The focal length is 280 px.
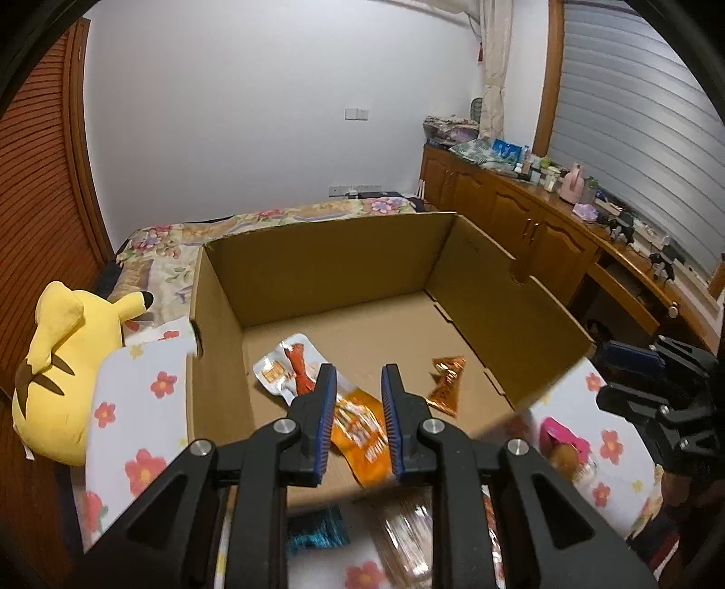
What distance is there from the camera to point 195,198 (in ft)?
5.302

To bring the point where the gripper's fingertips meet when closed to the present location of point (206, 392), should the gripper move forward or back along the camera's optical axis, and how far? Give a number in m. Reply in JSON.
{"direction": "forward", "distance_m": 0.021}

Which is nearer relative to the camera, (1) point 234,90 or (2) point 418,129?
(1) point 234,90

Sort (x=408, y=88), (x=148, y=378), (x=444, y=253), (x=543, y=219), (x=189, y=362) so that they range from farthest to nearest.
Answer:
1. (x=408, y=88)
2. (x=543, y=219)
3. (x=444, y=253)
4. (x=148, y=378)
5. (x=189, y=362)

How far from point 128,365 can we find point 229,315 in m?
0.167

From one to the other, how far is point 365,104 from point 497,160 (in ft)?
3.242

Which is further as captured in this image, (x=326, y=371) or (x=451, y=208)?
(x=451, y=208)

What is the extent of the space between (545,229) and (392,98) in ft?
4.587

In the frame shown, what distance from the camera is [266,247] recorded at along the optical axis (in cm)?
26.8

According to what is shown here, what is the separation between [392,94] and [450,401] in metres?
2.091

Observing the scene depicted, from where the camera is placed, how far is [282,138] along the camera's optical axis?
1601 millimetres

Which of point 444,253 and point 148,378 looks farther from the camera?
point 444,253

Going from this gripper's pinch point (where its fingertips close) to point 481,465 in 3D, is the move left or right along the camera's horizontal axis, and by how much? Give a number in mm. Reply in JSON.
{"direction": "right", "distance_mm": 34}

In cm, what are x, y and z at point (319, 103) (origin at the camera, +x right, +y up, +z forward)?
(-27.3, 131.4, 151.3)

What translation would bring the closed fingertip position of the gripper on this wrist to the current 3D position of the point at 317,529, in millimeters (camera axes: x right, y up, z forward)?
(-33, -145, 30)

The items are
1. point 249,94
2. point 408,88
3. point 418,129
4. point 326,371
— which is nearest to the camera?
point 326,371

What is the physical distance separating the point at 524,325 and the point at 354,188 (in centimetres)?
202.1

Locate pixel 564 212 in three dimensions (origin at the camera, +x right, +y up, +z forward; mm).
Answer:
(997, 426, 1035)

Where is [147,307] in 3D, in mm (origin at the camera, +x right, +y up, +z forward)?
(-555, -20, 570)

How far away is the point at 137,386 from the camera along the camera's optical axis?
23.6cm

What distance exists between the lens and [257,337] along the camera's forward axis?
0.313 meters

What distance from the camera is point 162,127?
46.75 inches

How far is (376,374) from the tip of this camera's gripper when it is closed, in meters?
0.169

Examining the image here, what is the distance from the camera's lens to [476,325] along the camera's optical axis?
0.318 meters

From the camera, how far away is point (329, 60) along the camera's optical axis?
1318 millimetres

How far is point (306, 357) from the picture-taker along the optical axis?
27.8cm

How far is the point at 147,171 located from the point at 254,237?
6.215ft
